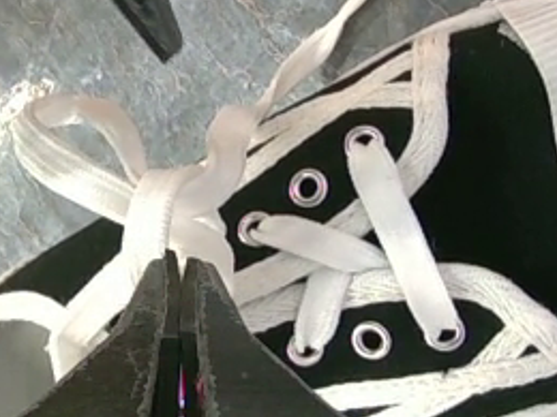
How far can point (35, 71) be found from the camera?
1.025ft

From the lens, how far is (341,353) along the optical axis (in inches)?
7.52

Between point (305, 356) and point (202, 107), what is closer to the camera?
point (305, 356)

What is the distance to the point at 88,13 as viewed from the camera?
297 mm

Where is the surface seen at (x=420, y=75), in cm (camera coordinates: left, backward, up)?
(-3.1, -18.5, 2.9)

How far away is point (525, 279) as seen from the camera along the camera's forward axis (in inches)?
7.07

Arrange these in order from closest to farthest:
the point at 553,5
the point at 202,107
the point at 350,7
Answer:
the point at 553,5, the point at 350,7, the point at 202,107

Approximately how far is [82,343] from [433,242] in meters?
0.081

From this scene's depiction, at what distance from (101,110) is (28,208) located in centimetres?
15.3

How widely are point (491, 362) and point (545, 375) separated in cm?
1.1

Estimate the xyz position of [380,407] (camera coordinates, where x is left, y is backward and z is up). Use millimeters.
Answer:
(-22, -191, -44)

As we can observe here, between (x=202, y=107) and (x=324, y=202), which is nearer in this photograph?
(x=324, y=202)

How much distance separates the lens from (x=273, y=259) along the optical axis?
185 mm

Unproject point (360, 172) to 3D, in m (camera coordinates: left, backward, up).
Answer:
(-0.017, -0.183, 0.008)

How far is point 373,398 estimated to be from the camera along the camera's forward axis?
19.1 centimetres

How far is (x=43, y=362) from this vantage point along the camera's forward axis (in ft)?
0.849

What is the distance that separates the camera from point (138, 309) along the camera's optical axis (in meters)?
0.118

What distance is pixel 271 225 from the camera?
187mm

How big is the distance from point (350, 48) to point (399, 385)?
0.334 ft

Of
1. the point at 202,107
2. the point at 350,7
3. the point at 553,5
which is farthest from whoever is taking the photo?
the point at 202,107

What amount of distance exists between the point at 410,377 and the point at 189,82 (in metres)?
0.130

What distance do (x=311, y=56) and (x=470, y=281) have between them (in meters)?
0.096
